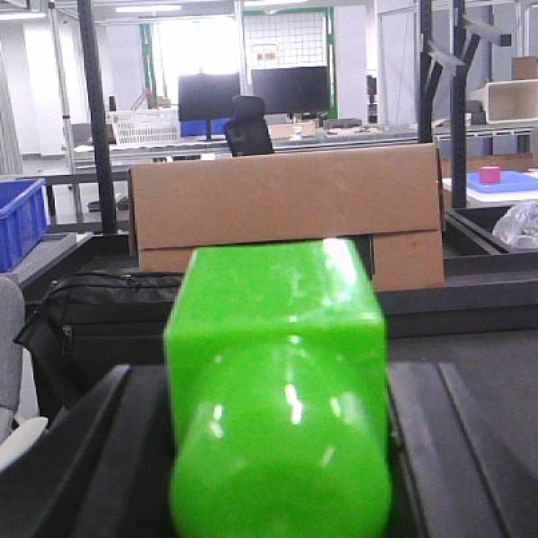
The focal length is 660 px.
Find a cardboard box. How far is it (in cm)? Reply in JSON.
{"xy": [371, 190], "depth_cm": 95.6}
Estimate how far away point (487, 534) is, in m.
0.068
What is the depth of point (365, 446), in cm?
8.0
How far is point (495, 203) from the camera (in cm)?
195.4
